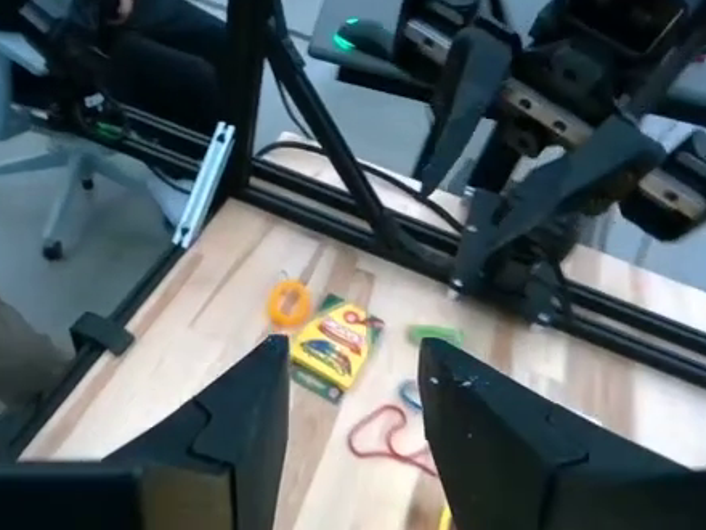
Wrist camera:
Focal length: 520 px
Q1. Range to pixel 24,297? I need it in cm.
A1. 140.7 centimeters

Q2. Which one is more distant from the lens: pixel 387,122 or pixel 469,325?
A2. pixel 387,122

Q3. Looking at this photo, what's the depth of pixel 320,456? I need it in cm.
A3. 47.2 centimeters

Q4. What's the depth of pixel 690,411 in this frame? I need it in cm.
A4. 61.8 centimeters

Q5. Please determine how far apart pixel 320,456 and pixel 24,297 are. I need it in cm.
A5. 130.7 centimeters

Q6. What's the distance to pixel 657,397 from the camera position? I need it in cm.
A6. 61.8 centimeters

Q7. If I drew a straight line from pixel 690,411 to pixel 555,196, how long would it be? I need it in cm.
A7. 51.7 centimeters

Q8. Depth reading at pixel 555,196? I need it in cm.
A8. 23.7 centimeters

